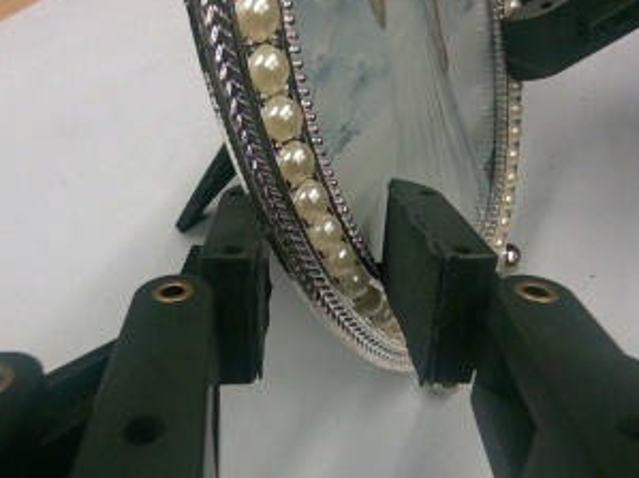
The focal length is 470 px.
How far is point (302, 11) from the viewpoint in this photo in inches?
3.57

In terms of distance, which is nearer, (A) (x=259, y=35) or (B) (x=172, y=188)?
(A) (x=259, y=35)

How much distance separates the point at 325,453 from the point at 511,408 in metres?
0.09

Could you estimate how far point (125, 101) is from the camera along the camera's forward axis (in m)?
0.26

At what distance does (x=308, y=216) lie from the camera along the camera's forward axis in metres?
0.09

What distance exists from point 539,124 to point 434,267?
201 mm

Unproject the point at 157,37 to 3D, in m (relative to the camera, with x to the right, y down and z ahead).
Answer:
(-0.109, -0.136, 0.306)

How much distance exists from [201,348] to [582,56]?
14.7cm

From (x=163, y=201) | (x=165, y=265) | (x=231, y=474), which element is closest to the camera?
(x=231, y=474)

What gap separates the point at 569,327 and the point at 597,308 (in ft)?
0.42

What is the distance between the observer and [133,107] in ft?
0.84

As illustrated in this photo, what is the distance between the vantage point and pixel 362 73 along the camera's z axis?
0.10 metres

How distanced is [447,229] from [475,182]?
0.238 feet

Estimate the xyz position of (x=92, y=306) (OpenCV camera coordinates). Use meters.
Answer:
(-0.088, 0.026, 0.174)

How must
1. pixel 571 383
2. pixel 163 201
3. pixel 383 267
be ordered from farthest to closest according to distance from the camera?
pixel 163 201 → pixel 383 267 → pixel 571 383

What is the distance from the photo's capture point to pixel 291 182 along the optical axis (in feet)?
0.28

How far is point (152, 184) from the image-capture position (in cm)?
21.7

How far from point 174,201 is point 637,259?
7.70 inches

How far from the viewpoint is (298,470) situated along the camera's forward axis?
0.14m

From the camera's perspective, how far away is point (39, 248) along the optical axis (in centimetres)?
19.2

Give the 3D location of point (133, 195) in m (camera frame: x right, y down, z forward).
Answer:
(-0.087, -0.020, 0.212)

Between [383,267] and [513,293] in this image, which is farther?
[383,267]

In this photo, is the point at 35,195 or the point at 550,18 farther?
the point at 35,195
